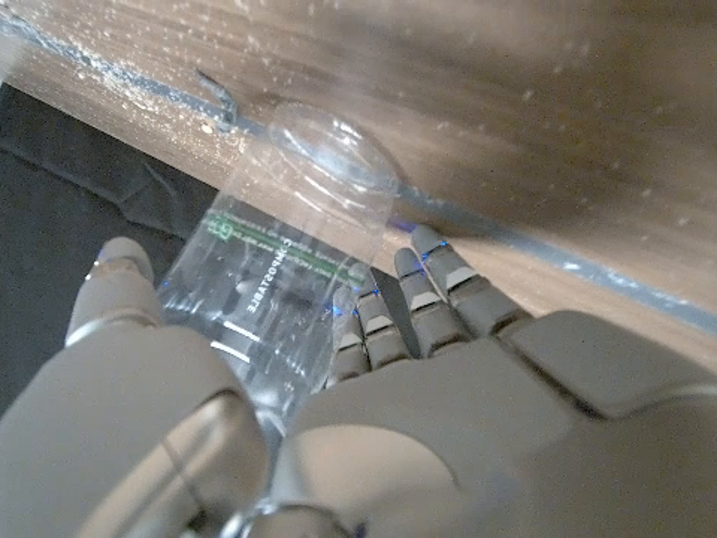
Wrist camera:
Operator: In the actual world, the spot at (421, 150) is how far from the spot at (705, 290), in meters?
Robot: 0.098m.
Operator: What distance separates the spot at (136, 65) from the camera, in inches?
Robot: 6.6in.
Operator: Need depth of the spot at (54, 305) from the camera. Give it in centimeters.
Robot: 51.7cm.
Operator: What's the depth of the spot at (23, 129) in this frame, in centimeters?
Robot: 59.9cm.
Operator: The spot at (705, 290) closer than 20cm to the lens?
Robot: Yes.
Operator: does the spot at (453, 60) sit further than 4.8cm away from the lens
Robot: Yes.
